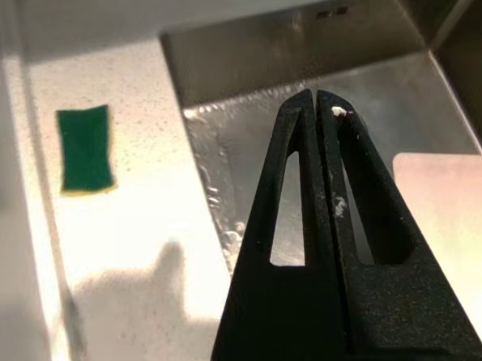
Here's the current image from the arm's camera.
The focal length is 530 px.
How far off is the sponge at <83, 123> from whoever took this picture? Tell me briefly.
The camera is 58.3 centimetres from the sponge at <83, 123>.
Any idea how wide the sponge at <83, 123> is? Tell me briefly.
Probably around 4.6 centimetres.
